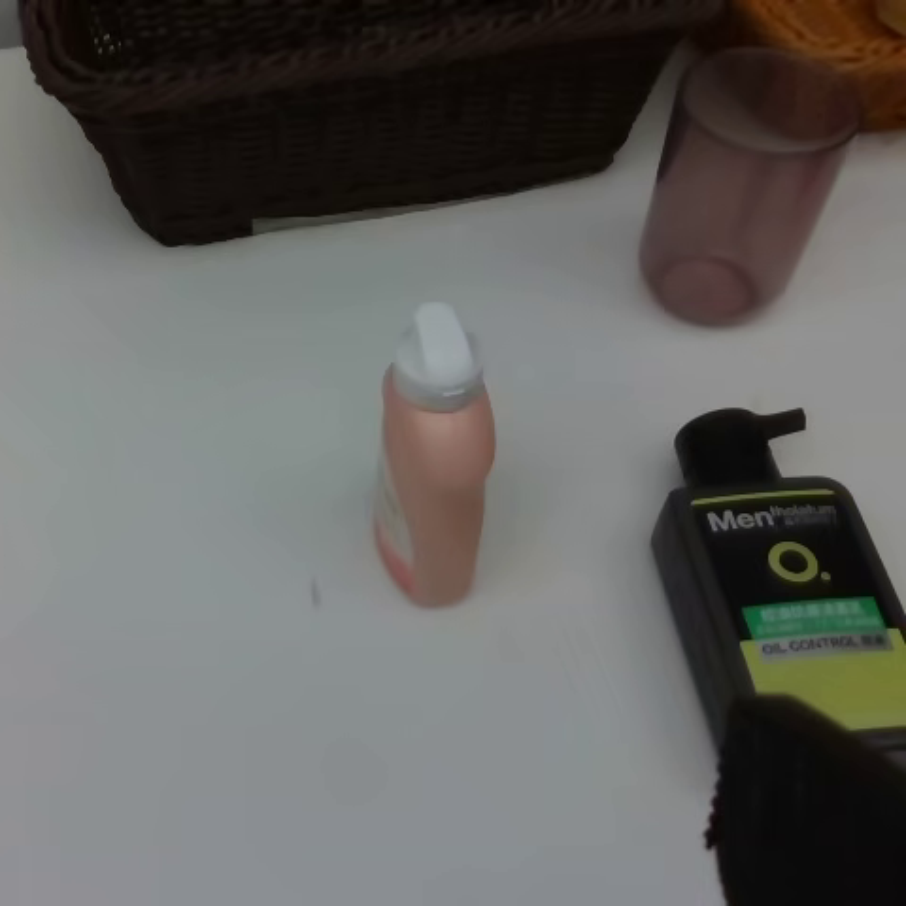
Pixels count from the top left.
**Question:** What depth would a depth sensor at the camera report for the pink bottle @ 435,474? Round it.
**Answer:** 36 cm

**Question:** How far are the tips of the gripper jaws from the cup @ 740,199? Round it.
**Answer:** 37 cm

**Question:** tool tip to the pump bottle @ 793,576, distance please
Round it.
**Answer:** 30 cm

